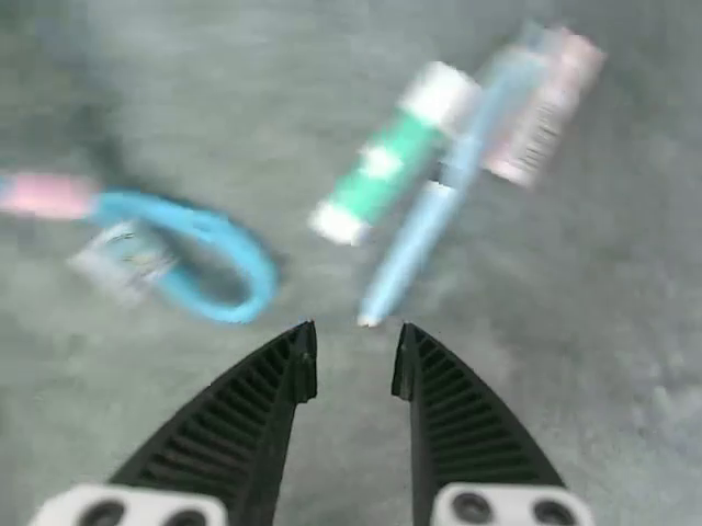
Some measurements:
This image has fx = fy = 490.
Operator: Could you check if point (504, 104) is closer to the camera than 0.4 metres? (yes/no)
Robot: yes
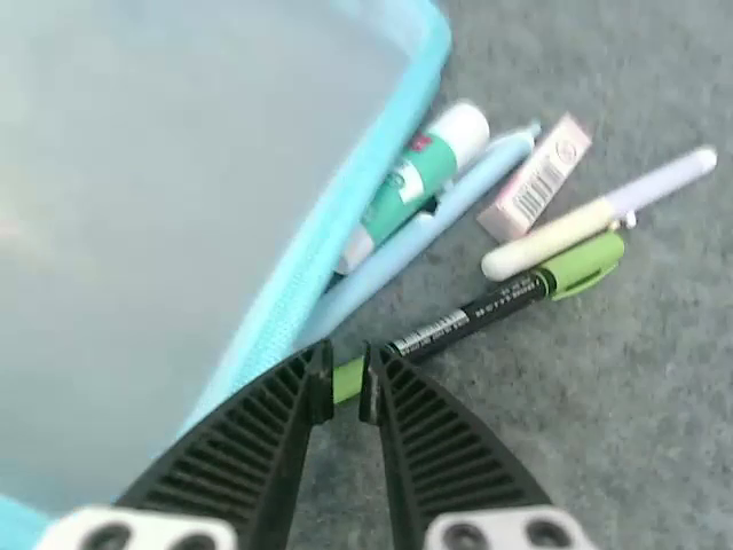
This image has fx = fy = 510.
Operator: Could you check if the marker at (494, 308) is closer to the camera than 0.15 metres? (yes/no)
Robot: no
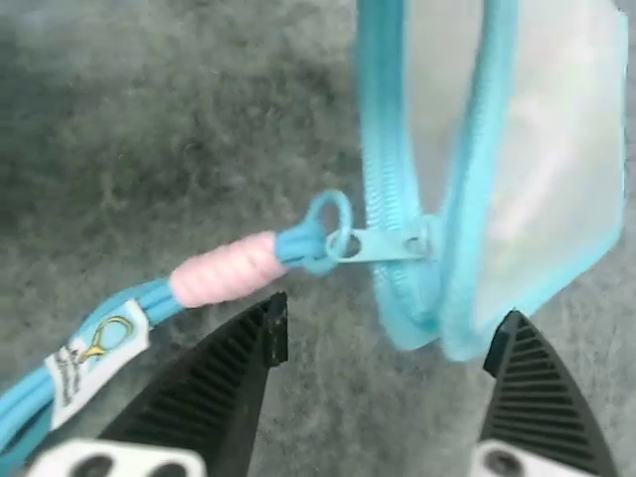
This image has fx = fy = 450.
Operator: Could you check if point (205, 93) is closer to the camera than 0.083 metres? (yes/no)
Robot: no
